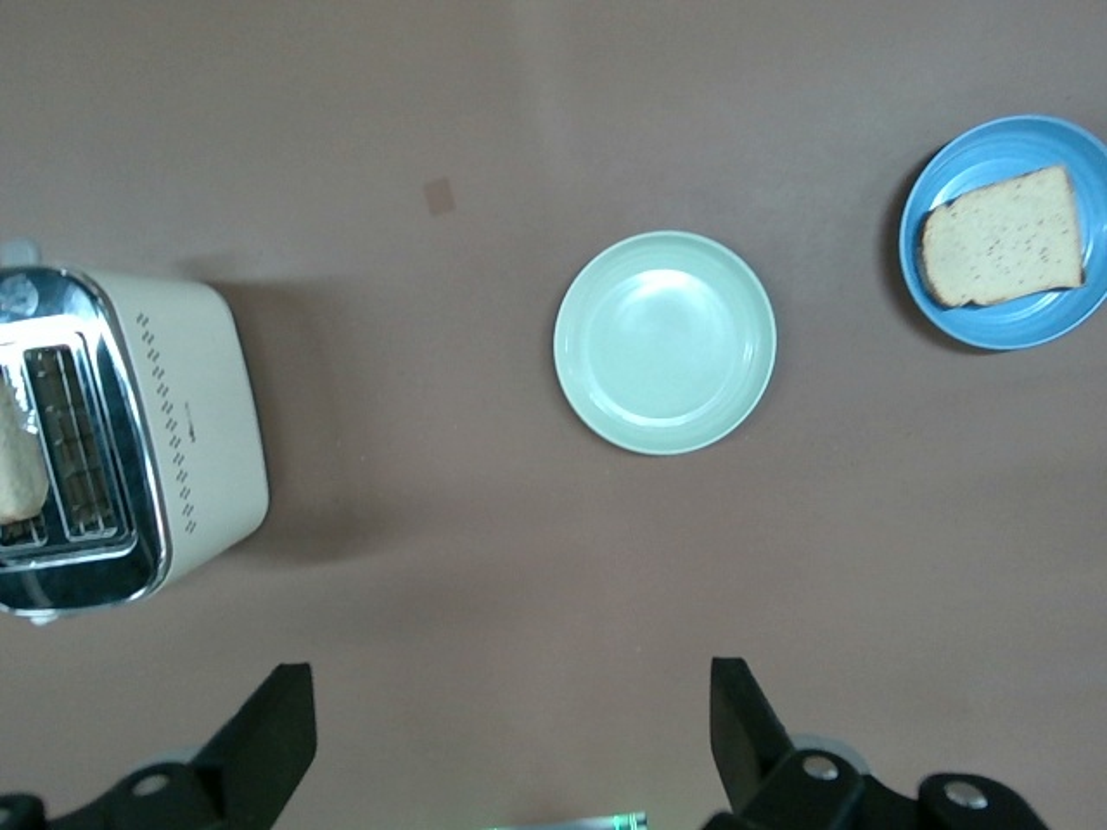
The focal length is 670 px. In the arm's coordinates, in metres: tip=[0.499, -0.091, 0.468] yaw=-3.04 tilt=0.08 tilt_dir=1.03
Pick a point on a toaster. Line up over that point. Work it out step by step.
Toaster: pixel (125, 367)
Spot straight below the gripper: (571, 413)
Error right in the picture ≈ -0.304 m
Error up in the picture ≈ 0.062 m
Picture right, in the arm's axes = (cos(yaw), sin(yaw)) = (cos(-3.04), sin(-3.04)) = (-0.995, -0.101)
Picture up, in the arm's axes = (-sin(yaw), cos(yaw)) = (0.101, -0.995)
Move = error right × picture right + error up × picture up = -0.304 × (-0.995, -0.101) + 0.062 × (0.101, -0.995) = (0.309, -0.031) m
Target = tip + move = (0.499, -0.091) + (0.309, -0.031) = (0.808, -0.122) m
Length of the move = √(0.309² + (-0.031)²) = 0.311 m
Already lined up (within 0.02 m)? 0.311 ≥ 0.02, so no
